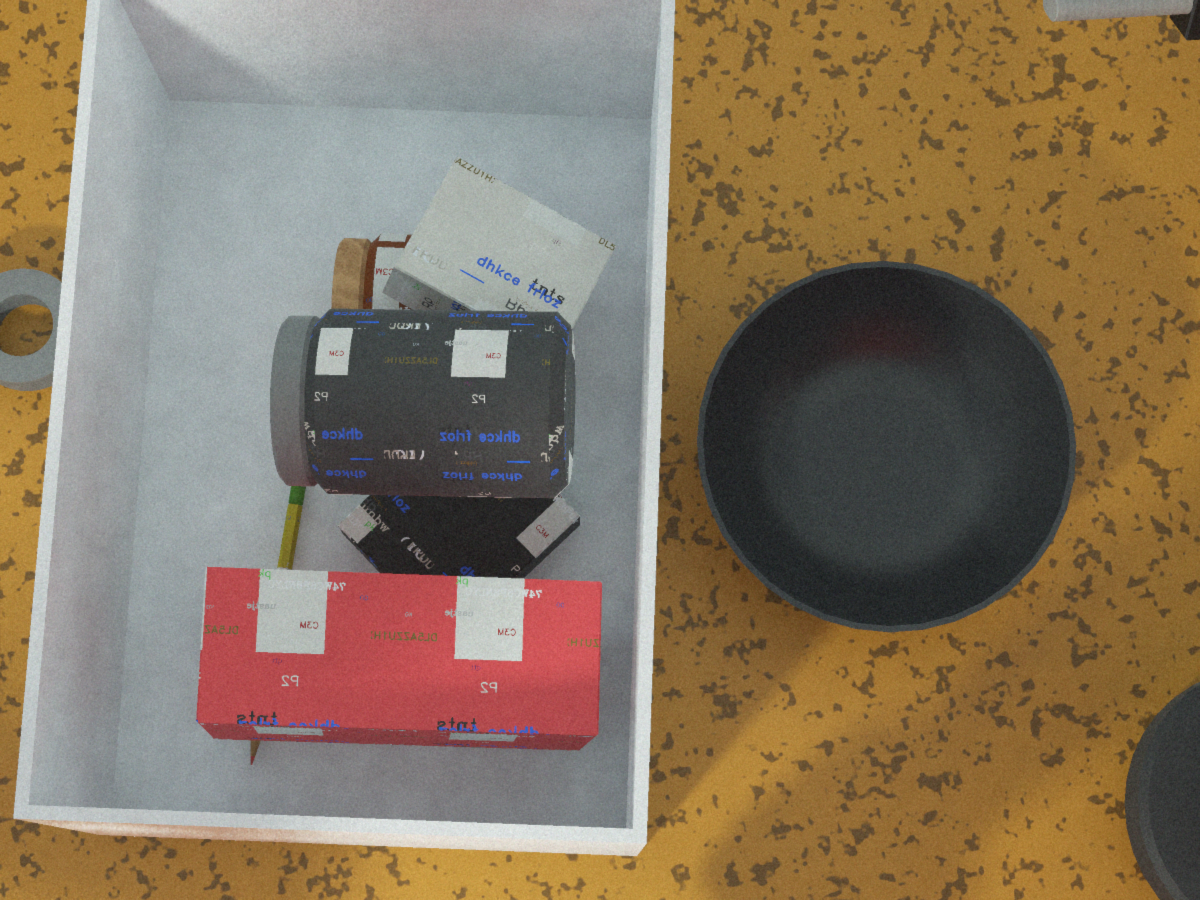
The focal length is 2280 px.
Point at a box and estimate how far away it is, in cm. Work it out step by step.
Pixel: (496, 252)
Endpoints: (419, 224), (579, 313)
Size in pixels = sqrt((579 - 419)^2 + (313 - 224)^2) = 183 px
Real size ≈ 8.4 cm
Depth = focal length * real size / size in pixels = 2280 * 8.4 / 183 = 104.7 cm
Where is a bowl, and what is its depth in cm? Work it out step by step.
Pixel: (886, 446)
Endpoints: (753, 312), (1020, 580)
Size in pixels = sqrt((1020 - 753)^2 + (580 - 312)^2) = 378 px
Real size ≈ 18.0 cm
Depth = focal length * real size / size in pixels = 2280 * 18.0 / 378 = 108.6 cm
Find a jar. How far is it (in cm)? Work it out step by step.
Pixel: (425, 402)
Endpoints: (270, 400), (574, 405)
Size in pixels = sqrt((574 - 270)^2 + (405 - 400)^2) = 304 px
Real size ≈ 13.0 cm
Depth = focal length * real size / size in pixels = 2280 * 13.0 / 304 = 97.5 cm
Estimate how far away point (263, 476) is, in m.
1.134
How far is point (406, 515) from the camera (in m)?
1.101
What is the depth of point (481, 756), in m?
1.106
